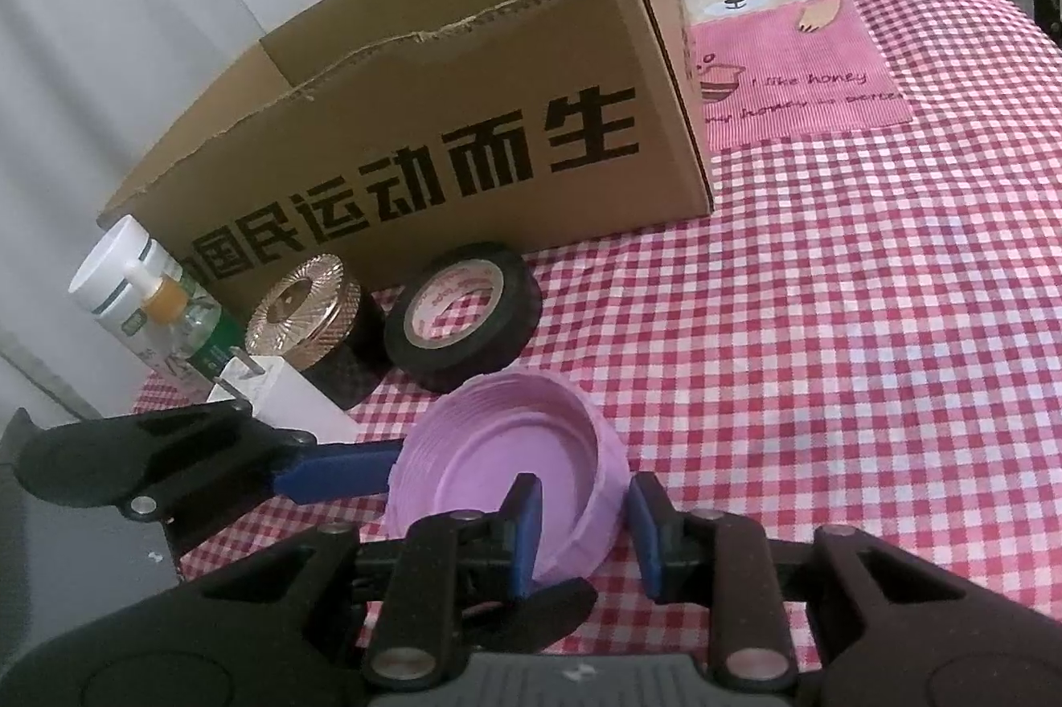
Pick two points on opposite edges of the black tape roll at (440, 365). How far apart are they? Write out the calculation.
True size ≈ 6.3 cm
Edge pixels: (392, 362), (531, 274)
Apparent size = √((531 - 392)² + (362 - 274)²) = 165 px
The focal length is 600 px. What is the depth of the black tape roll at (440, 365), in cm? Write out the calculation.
Distance from the camera = focal length · true size / apparent size = 600 · 6.3 / 165 = 22.9 cm
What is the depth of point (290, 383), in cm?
20.0
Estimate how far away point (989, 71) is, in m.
0.22
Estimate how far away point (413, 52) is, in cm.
17.2
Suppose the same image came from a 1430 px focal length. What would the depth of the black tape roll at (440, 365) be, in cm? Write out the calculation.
Distance from the camera = focal length · true size / apparent size = 1430 · 6.3 / 165 = 54.6 cm
